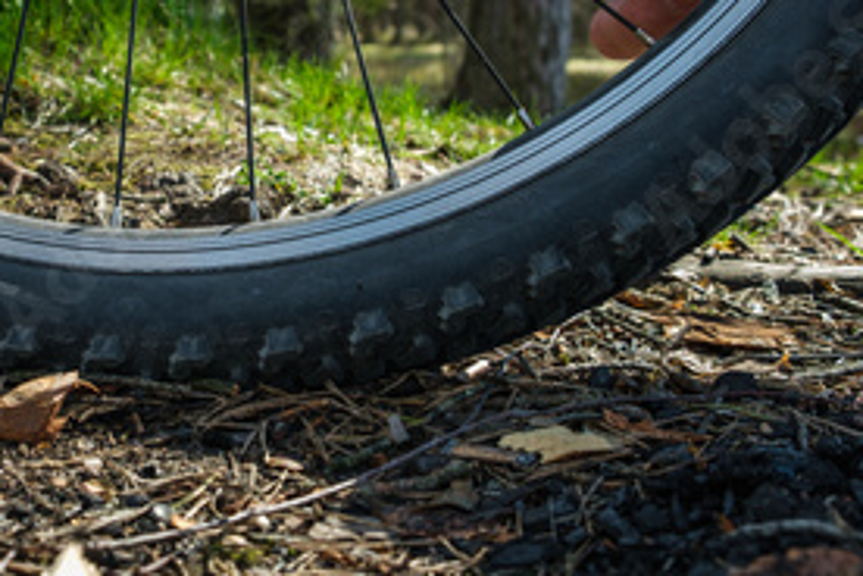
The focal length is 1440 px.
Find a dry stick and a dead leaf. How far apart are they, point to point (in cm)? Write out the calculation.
Dry stick: at (364, 477), depth ~ 52.5 cm
Dead leaf: at (733, 333), depth ~ 65.4 cm
Offset in the image plane ~ 18.4 cm
Depth offset = 65.4 - 52.5 = 12.9 cm
Straight-line distance = sqrt(offset in the image plane**2 + depth offset**2) = sqrt(18.4**2 + 12.9**2) = 22.5 cm
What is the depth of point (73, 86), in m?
0.879
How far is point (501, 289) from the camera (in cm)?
55.2
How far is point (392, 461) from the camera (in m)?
0.533
